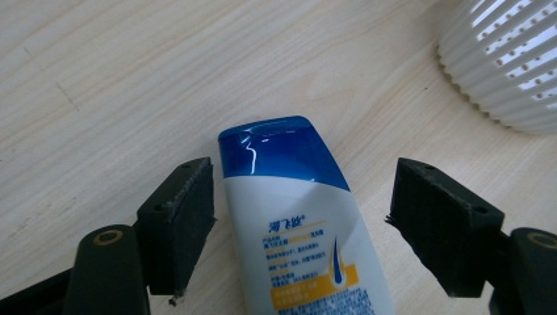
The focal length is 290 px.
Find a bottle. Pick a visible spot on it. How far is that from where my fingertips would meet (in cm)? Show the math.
Where the fingertips would meet: pixel (302, 176), depth ~ 11.4 cm
Bottle: pixel (289, 197), depth ~ 10.9 cm
Forward = object depth - fingertip depth = 10.9 - 11.4 = -0.5 cm
Right of the fingertips ~ -0.5 cm
Down from the fingertips ~ 0.8 cm
Distance = sqrt(forward**2 + right**2 + down**2) = sqrt((-0.5)**2 + (-0.5)**2 + 0.8**2) = 1.1 cm
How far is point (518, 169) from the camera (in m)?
0.162
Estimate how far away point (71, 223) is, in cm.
13.3
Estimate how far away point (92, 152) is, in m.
0.140
